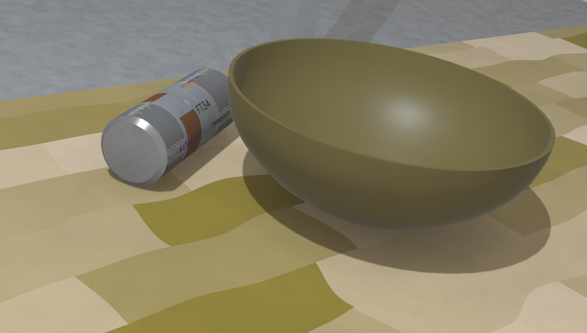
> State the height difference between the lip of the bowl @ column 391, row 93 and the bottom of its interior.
About 8.2 centimetres.
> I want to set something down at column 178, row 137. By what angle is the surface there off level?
About 65 degrees.
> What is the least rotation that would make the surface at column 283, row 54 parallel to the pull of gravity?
About 8 degrees.
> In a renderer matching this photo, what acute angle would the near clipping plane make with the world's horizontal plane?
About 64 degrees.
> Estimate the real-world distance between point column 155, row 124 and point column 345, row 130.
About 18.3 centimetres.
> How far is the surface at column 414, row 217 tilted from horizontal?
About 52 degrees.
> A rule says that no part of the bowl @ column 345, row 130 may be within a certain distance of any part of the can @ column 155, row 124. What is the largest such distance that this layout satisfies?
About 2.5 centimetres.
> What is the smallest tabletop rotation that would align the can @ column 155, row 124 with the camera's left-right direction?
About 70 degrees.
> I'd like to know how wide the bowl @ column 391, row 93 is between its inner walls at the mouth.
About 23.1 centimetres.
